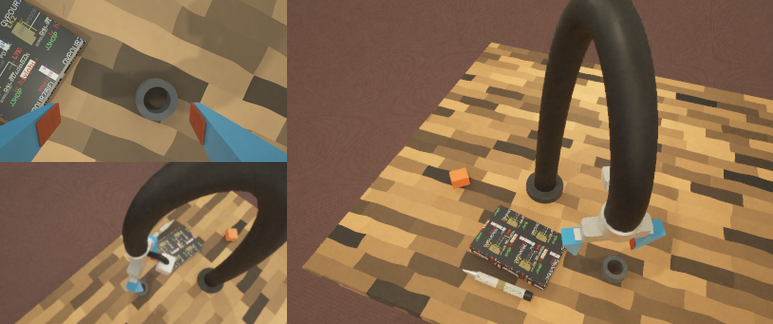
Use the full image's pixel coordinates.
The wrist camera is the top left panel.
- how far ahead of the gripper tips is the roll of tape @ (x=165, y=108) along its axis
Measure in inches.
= 3.0
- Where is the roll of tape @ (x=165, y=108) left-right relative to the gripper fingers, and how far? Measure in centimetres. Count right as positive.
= 4.2
